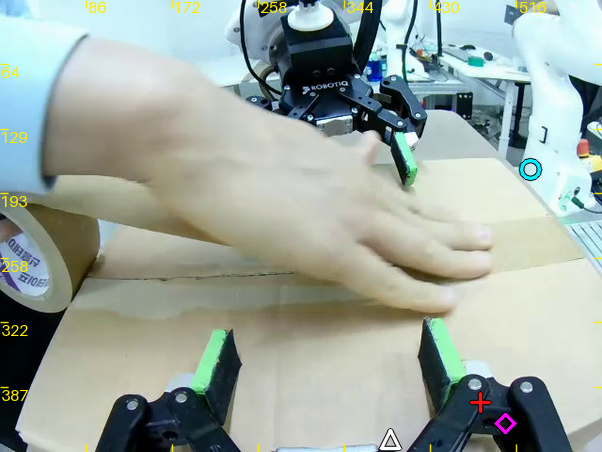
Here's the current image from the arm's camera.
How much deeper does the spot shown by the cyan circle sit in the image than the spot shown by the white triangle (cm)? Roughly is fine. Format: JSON {"estimate_cm": 47}
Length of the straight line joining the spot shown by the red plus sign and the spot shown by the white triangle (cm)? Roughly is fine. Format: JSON {"estimate_cm": 4}
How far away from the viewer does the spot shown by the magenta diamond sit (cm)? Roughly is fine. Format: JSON {"estimate_cm": 8}
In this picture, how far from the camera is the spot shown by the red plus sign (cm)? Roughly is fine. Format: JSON {"estimate_cm": 8}
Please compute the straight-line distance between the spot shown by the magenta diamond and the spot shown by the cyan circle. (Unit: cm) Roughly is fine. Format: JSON {"estimate_cm": 66}
